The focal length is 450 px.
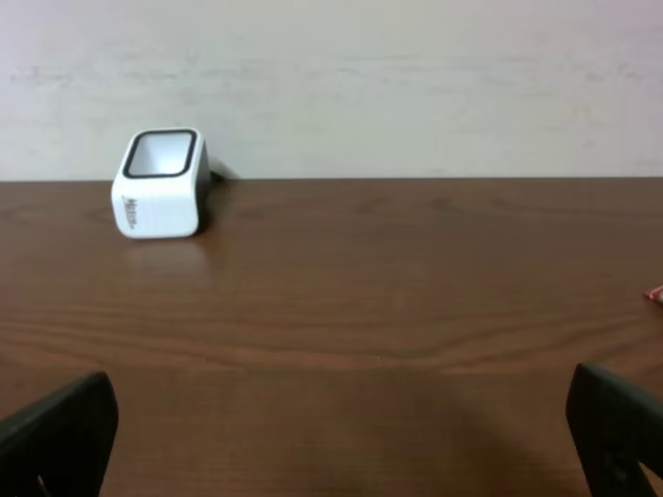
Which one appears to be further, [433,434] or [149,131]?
[149,131]

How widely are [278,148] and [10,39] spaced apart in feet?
1.11

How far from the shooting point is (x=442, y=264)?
1.424ft

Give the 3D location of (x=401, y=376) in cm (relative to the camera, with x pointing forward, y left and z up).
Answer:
(31.8, -5.0, -9.1)

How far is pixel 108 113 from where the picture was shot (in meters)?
0.57

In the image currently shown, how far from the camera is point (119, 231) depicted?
502 millimetres

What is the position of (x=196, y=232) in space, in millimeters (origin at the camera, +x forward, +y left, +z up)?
(496, 148, 18)

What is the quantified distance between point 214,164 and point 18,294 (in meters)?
0.28

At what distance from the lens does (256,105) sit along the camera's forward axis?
562 millimetres

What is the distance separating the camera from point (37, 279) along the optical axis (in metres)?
0.43

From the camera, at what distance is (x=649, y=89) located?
21.58 inches

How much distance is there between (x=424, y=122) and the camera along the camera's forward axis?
574 millimetres

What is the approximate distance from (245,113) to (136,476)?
0.43 metres

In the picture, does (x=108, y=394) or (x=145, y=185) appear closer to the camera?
(x=108, y=394)

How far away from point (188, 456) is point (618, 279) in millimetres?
388

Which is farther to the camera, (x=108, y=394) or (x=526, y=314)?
(x=526, y=314)

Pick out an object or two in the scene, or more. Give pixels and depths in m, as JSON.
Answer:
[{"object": "scanner", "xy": [160, 182], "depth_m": 0.448}]

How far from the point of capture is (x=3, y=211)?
1.800ft
